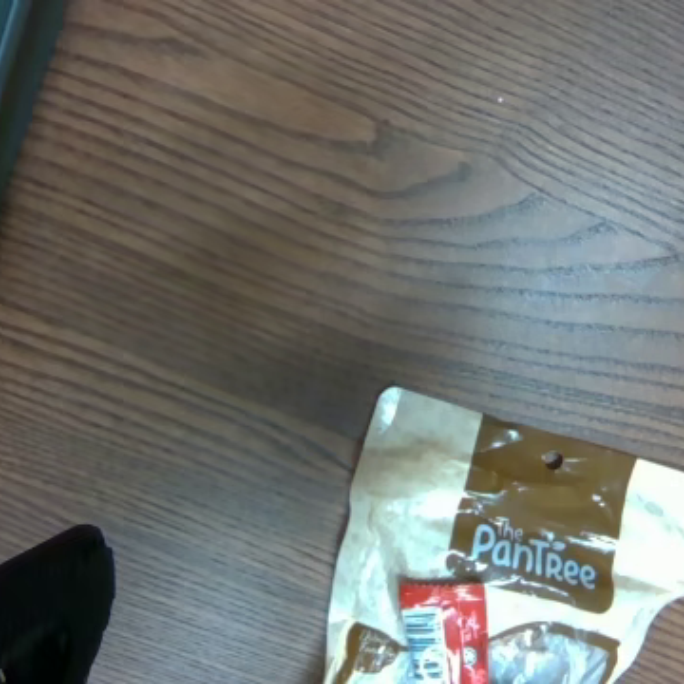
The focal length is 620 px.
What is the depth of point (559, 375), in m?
0.259
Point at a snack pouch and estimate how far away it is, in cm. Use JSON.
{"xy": [517, 521], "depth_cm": 25.0}
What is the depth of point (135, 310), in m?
0.246
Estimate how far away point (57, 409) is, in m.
0.251
